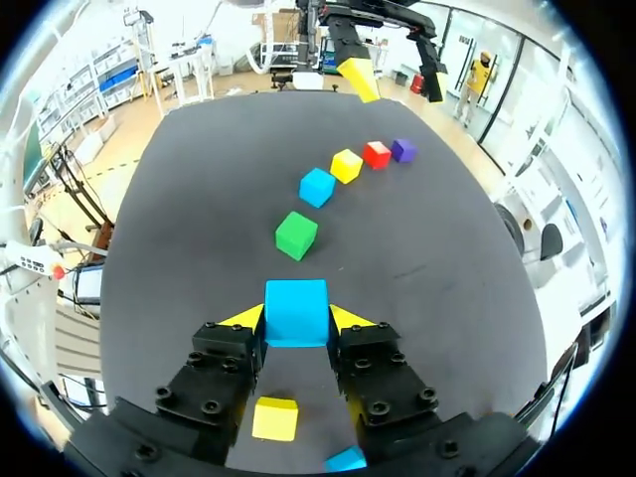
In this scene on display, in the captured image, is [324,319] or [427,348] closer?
[324,319]

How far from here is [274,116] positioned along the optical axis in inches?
14.58

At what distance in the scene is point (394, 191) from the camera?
0.283m

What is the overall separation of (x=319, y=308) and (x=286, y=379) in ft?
0.356

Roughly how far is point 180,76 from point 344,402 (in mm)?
3004

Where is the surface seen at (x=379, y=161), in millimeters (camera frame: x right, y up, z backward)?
(115, 106, -295)

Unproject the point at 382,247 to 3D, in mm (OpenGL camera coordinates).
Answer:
(90, -20, -229)

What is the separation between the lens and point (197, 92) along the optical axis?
2239mm

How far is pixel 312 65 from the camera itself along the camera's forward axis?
185.8 centimetres

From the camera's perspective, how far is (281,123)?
356mm

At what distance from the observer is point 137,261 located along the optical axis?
0.188m

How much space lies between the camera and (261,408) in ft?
0.353

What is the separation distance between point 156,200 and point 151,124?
2.529 m

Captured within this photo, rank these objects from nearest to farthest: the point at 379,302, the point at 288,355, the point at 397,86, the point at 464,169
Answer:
1. the point at 288,355
2. the point at 379,302
3. the point at 464,169
4. the point at 397,86

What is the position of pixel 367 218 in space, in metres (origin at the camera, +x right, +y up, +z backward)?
(0.078, 0.016, -0.251)

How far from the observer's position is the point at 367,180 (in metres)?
0.290

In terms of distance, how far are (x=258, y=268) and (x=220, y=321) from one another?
0.065 meters

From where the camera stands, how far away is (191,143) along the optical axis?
0.309 meters

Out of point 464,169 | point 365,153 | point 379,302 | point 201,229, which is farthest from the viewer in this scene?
point 464,169

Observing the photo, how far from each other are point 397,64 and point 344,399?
17.940ft

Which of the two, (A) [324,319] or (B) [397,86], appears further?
(B) [397,86]

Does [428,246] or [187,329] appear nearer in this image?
[187,329]

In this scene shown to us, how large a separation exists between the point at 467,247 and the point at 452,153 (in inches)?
11.11
